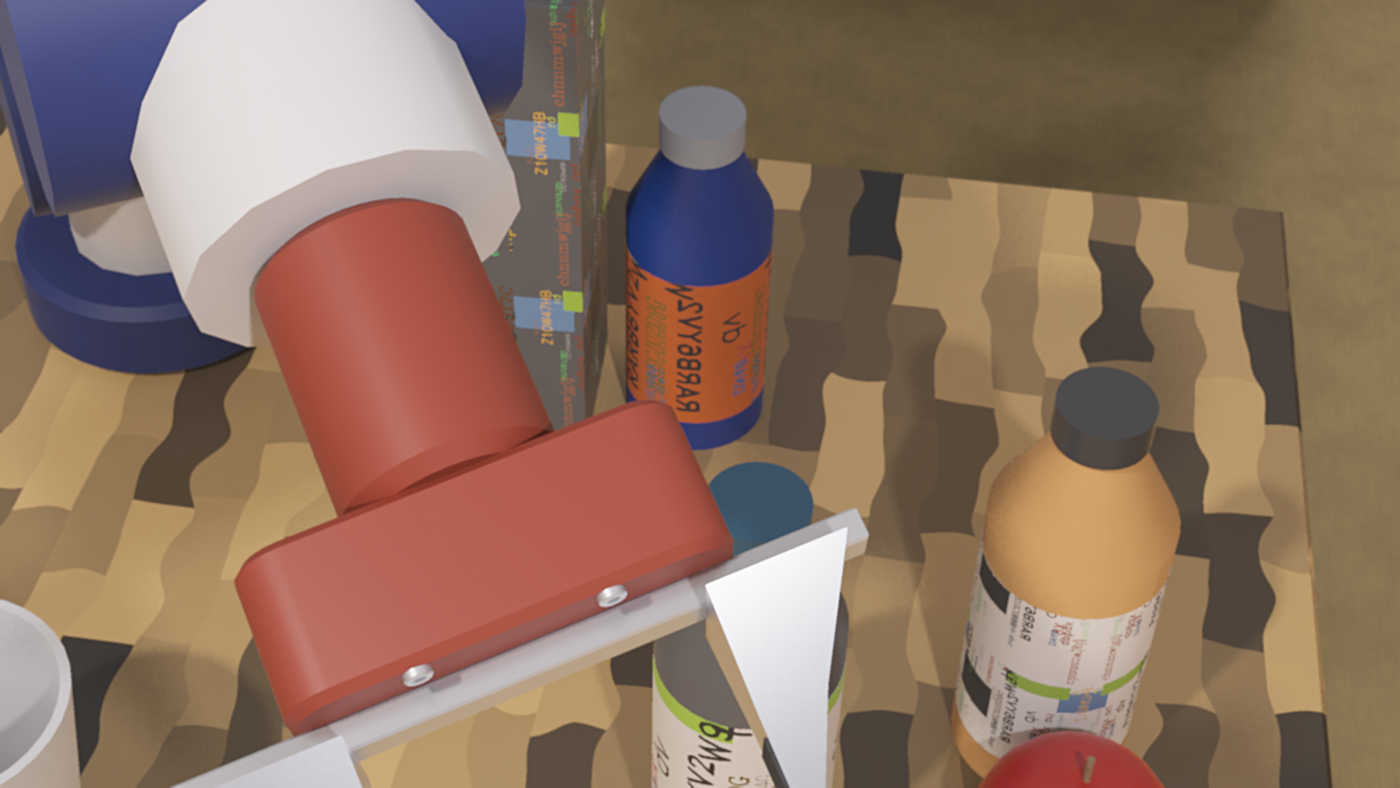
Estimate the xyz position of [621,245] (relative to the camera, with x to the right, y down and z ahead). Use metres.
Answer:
(-0.033, -0.062, 0.925)

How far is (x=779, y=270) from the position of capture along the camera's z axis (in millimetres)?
916

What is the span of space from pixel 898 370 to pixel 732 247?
5.06 inches

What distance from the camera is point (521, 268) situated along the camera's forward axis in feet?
2.544

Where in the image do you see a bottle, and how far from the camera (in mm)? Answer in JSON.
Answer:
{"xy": [699, 271], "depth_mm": 777}

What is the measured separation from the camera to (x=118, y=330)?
843 mm

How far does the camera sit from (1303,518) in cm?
82.4

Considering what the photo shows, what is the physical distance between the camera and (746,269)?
785mm

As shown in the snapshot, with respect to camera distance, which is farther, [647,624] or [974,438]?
[974,438]

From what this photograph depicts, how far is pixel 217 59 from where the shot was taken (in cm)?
38.1

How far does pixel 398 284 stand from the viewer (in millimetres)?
375

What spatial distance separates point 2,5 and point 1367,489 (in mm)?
1426

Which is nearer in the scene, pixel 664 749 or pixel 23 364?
pixel 664 749

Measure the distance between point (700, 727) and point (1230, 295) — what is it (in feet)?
1.239

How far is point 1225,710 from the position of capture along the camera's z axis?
76.0cm

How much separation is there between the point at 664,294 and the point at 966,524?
0.142 m

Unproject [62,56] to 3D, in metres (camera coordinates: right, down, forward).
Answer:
(-0.110, -0.058, 0.380)

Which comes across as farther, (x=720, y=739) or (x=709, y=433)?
(x=709, y=433)
